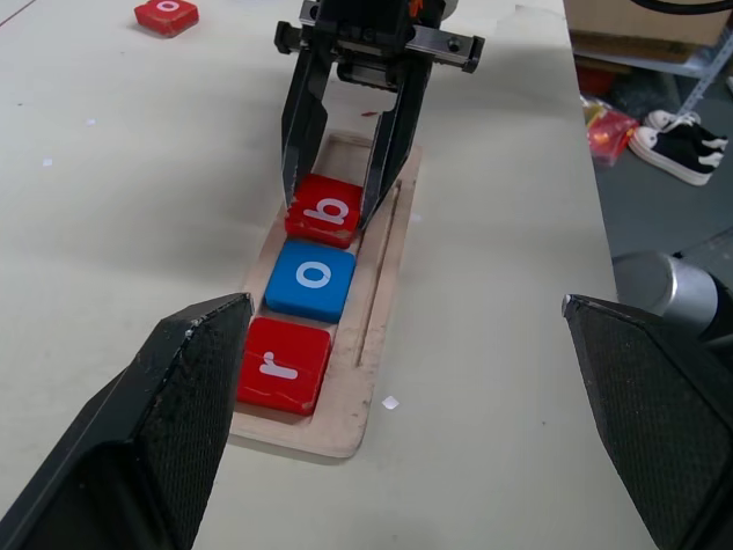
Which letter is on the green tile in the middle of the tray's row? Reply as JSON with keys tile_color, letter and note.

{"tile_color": "blue", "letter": "o", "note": "the middle tile is blue, not green"}

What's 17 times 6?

102

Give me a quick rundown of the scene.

A pale tabletop has a narrow wooden tray with letter tiles in it, and another tile sits off by itself at the upper left. A second black gripper reaches in from the top at the tray. Black and white shoes and a cardboard box are visible in the background on the right.

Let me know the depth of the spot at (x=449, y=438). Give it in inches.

6.3 inches.

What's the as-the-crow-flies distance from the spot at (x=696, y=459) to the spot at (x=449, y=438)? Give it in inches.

Roughly 4.0 inches.

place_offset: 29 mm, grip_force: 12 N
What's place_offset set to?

29 mm

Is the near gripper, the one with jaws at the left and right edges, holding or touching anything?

No, its jaws are open with nothing held between them.

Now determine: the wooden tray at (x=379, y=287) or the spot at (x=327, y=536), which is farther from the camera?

It would be the wooden tray at (x=379, y=287).

